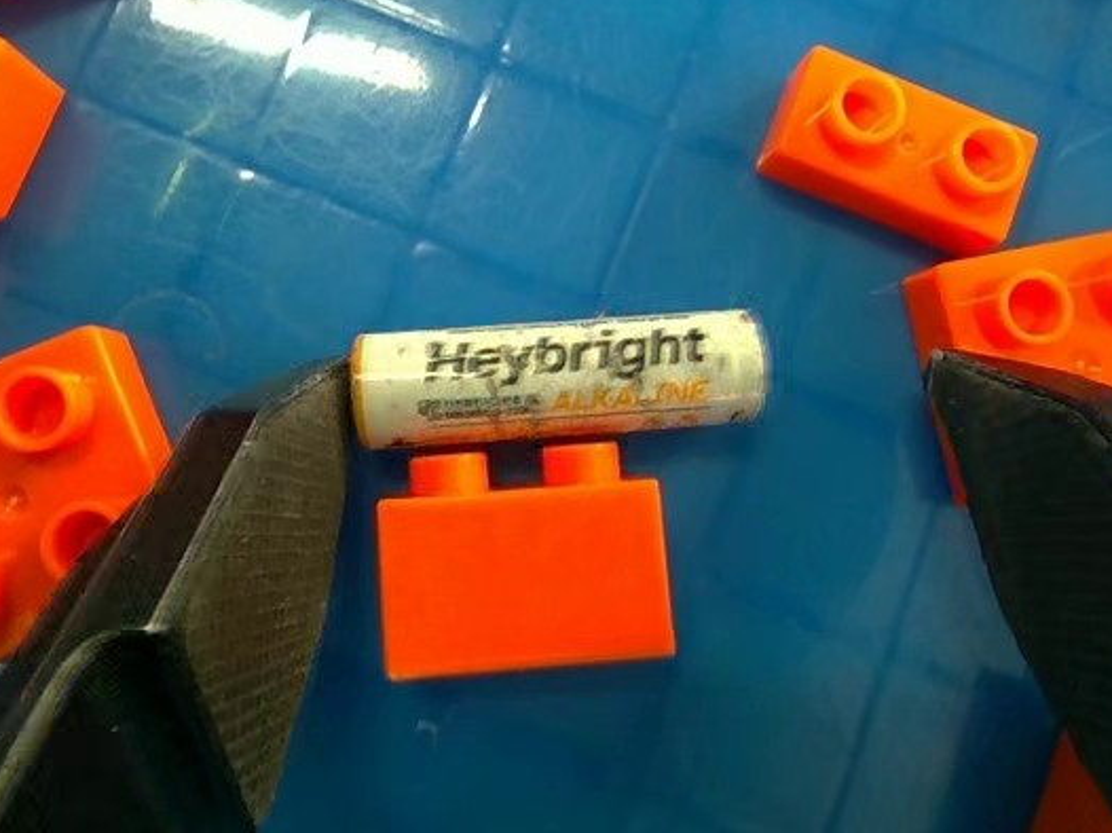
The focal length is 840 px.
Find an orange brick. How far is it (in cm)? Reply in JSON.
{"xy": [521, 578], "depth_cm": 9.0}
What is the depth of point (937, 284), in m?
0.106
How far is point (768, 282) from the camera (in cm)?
11.3
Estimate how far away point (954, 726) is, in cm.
10.5
